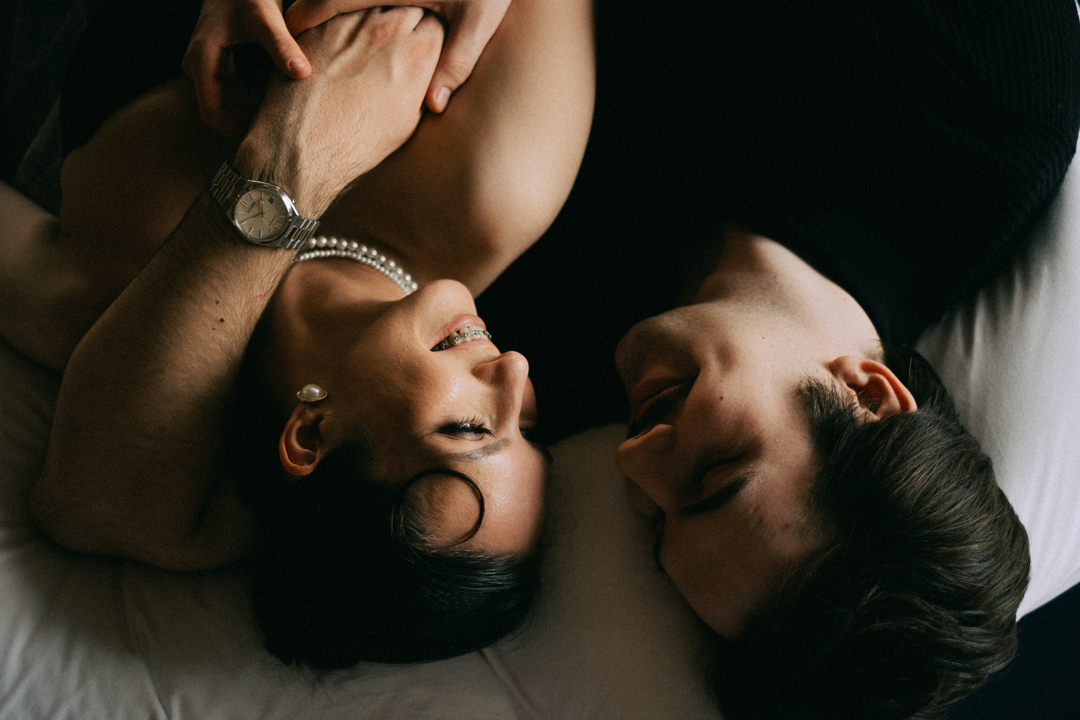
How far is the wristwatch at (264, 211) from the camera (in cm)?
101.0
